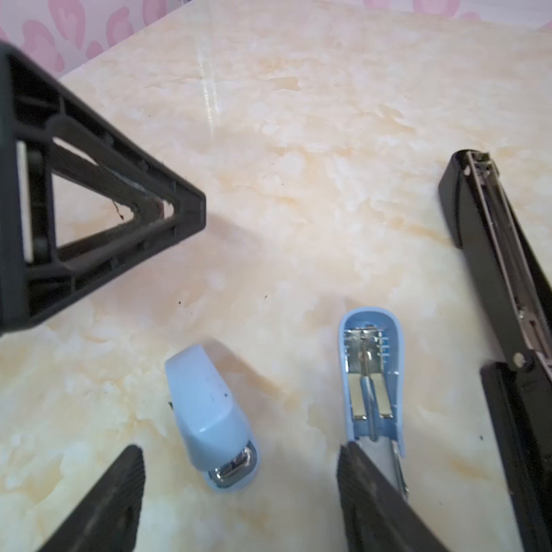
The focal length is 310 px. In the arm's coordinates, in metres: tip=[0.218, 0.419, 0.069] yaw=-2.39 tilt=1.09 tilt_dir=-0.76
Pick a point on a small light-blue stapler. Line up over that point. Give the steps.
Small light-blue stapler: at (210, 417)
Where the gripper would land: (251, 482)
Offset right in the image ≈ -0.012 m
Offset up in the image ≈ 0.015 m
Image right, in the arm's axes = (cos(yaw), sin(yaw)) = (cos(-2.39), sin(-2.39)) = (-0.731, -0.683)
Image up, in the arm's axes = (-sin(yaw), cos(yaw)) = (0.683, -0.731)
Move = offset right × image right + offset up × image up = -0.012 × (-0.731, -0.683) + 0.015 × (0.683, -0.731) = (0.019, -0.003) m
New position = tip + move = (0.218, 0.419) + (0.019, -0.003) = (0.237, 0.416) m
Length of the move = √(0.019² + (-0.003)²) = 0.019 m
Lined up before the move (within 0.02 m)? 0.019 < 0.02, so yes
